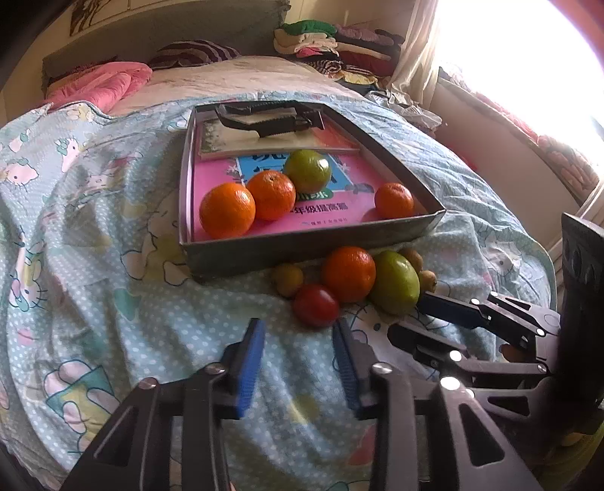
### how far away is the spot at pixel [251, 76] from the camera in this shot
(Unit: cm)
61.3 cm.

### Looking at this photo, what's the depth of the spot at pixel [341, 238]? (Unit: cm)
15.9 cm.

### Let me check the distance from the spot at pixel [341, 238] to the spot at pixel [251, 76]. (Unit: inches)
32.4 in.

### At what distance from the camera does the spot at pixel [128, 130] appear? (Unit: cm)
27.2 cm.

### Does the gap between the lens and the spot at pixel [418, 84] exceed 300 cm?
No.

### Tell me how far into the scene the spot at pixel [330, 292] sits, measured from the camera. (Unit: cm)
15.1 cm.

